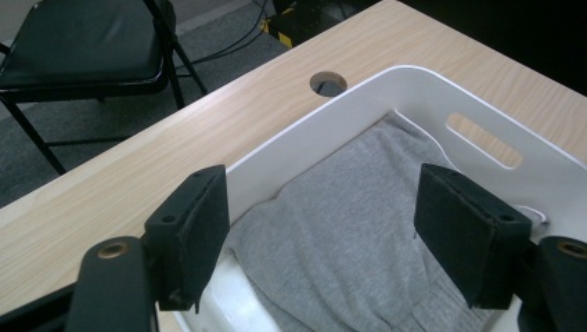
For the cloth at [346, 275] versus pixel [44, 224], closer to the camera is the cloth at [346, 275].
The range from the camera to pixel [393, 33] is 465 millimeters.
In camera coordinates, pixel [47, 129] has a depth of 1159 millimeters.
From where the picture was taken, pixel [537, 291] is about 61 millimeters away.
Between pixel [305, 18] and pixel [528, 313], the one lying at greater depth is pixel [305, 18].
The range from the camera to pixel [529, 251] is 68 millimeters.
